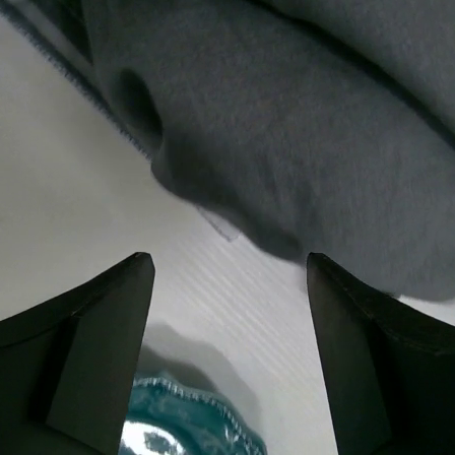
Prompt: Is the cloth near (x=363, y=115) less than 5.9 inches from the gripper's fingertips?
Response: Yes

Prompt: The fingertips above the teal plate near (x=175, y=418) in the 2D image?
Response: Yes.

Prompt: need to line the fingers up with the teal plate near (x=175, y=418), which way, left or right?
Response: Left, judging by the image.

